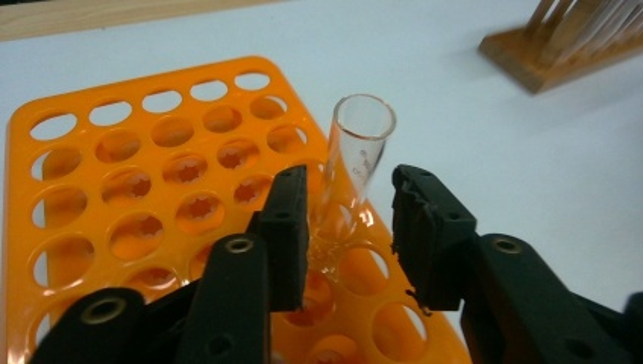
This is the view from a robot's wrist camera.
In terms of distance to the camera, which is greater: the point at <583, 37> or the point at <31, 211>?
The point at <583, 37>.
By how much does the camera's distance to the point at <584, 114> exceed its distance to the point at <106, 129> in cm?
Approximately 11.7 cm.
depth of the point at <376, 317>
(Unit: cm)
Approximately 10.8 cm.
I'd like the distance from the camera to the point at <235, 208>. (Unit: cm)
Approximately 12.5 cm.
